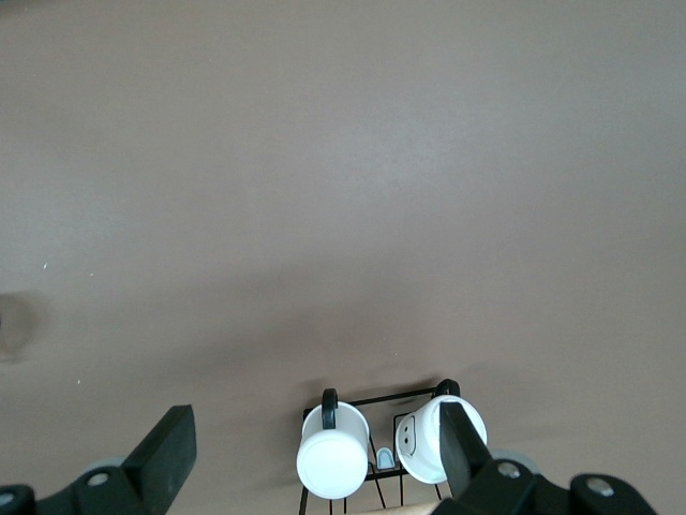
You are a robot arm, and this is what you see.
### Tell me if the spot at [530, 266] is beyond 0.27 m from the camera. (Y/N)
Y.

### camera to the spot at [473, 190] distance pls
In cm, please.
59.5 cm, roughly.

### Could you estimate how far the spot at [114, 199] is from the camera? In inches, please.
Estimated at 23.6 in.

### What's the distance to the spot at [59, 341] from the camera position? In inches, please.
Maybe 24.8 in.

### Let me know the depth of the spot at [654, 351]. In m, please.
Estimated at 0.629 m.

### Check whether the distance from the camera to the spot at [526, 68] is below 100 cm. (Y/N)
Y.

